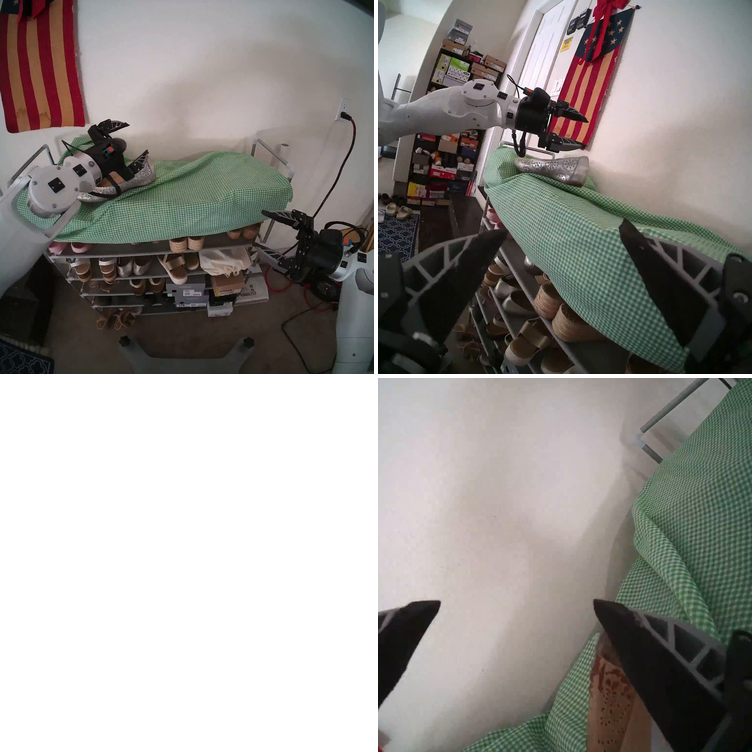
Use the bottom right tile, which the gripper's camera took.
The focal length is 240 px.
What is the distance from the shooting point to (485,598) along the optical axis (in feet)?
1.13

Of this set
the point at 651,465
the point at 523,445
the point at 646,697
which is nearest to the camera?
the point at 646,697

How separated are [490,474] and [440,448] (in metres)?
0.10

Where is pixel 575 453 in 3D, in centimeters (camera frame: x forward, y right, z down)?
(46.8, 2.9, -22.3)

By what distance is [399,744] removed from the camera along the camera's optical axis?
0.26 meters

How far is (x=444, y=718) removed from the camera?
0.29 meters

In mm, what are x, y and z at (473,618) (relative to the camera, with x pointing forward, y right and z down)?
(332, -129, 80)

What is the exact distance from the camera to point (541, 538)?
402 millimetres

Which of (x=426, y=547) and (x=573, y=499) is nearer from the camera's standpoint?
(x=426, y=547)

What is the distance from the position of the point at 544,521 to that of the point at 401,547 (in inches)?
9.23

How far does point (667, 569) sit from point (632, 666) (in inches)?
8.45

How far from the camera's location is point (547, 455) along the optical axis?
43.7 cm

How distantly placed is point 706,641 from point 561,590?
332 millimetres

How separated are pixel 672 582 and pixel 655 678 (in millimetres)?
205

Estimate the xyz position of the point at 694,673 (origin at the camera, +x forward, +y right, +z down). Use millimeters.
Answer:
(64, 35, 29)

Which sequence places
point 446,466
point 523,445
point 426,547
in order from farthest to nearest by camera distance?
point 523,445
point 446,466
point 426,547

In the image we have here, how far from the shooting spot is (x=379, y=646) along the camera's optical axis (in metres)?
0.06

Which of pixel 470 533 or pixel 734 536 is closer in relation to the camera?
pixel 734 536

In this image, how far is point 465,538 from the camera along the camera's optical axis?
1.126ft

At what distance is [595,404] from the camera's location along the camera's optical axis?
20.62 inches

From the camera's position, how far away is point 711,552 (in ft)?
0.87

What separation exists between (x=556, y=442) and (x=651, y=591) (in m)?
0.33

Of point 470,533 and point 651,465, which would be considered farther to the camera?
point 651,465
